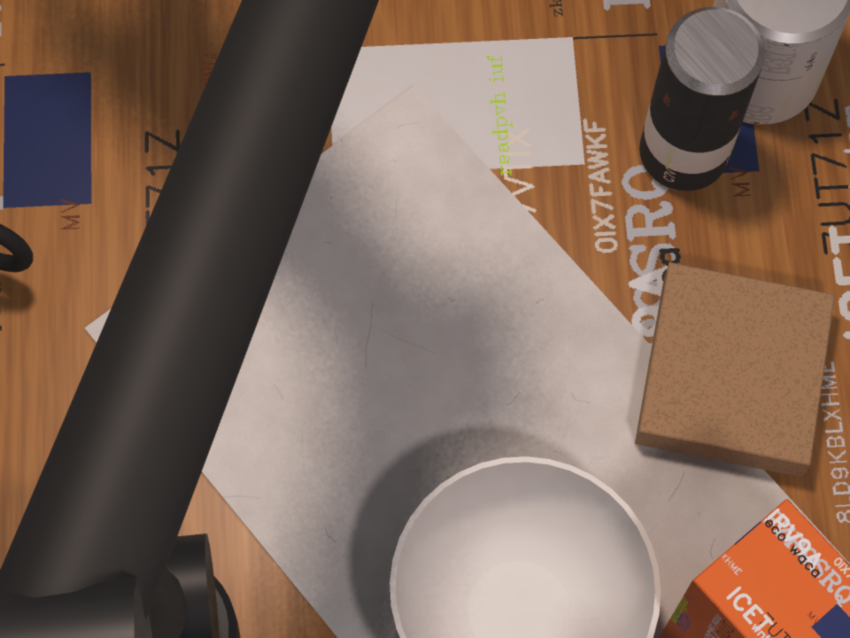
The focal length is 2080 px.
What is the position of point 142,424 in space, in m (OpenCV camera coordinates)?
(-0.094, 0.035, 0.690)

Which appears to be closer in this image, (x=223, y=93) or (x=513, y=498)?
(x=223, y=93)

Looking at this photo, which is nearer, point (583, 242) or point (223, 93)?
point (223, 93)

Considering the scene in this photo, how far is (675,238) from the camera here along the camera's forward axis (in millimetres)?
1215

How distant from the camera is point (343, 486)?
1.16m

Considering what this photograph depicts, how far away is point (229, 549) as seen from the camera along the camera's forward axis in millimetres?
1146

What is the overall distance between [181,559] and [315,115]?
1.041 ft

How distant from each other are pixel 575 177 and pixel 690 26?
14.6 centimetres

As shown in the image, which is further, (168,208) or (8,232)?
(8,232)

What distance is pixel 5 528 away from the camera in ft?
3.77

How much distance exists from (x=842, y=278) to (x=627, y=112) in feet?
0.53

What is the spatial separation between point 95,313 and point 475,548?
258 millimetres

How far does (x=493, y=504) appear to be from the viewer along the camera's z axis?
113.0 centimetres

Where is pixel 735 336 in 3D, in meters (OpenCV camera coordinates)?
(0.174, 0.010, 1.166)

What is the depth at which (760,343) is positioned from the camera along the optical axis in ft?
3.82

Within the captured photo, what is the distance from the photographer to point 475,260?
3.958 ft

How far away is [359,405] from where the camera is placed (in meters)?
1.17
